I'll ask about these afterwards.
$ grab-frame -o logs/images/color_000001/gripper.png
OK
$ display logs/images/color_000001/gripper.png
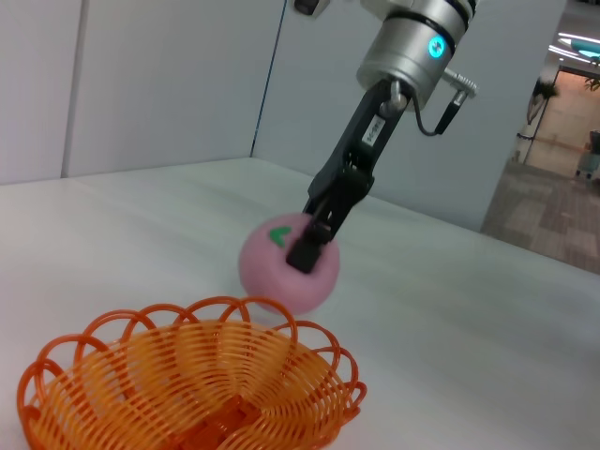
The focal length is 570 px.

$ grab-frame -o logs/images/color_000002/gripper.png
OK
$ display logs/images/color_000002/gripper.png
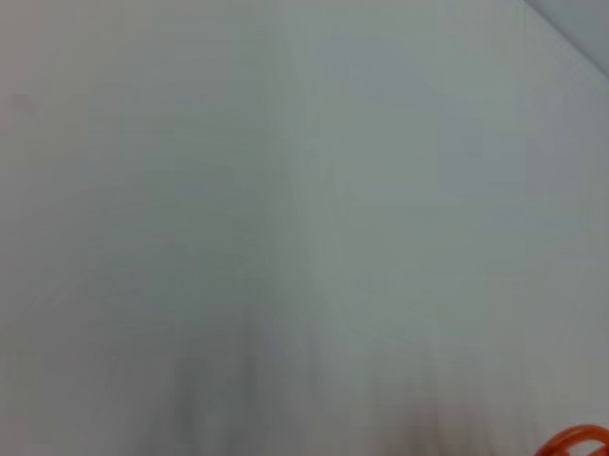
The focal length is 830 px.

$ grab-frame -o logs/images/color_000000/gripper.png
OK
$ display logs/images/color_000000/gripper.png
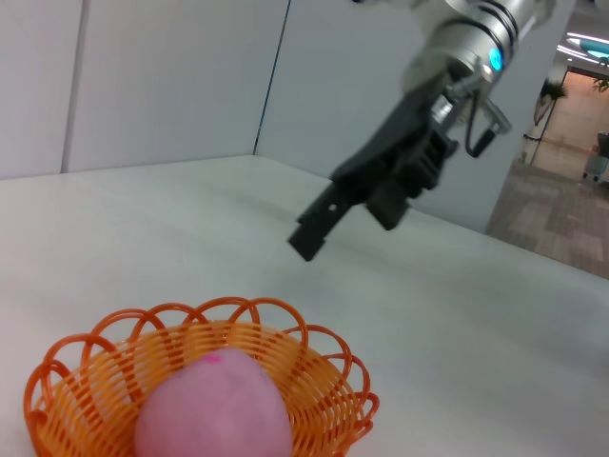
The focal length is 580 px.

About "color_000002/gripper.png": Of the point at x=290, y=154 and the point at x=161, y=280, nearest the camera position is the point at x=161, y=280.
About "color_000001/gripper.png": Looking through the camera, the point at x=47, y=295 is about 14.1 in away.
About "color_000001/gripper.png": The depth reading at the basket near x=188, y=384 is 11.2 in.
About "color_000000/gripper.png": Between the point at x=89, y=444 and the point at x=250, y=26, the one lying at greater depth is the point at x=250, y=26.
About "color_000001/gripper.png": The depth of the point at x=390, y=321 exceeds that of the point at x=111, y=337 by 4.1 in.
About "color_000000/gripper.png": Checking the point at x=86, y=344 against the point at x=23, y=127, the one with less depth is the point at x=86, y=344.
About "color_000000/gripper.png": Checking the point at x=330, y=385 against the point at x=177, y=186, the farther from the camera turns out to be the point at x=177, y=186.
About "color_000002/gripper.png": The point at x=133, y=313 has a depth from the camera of 7.1 in.
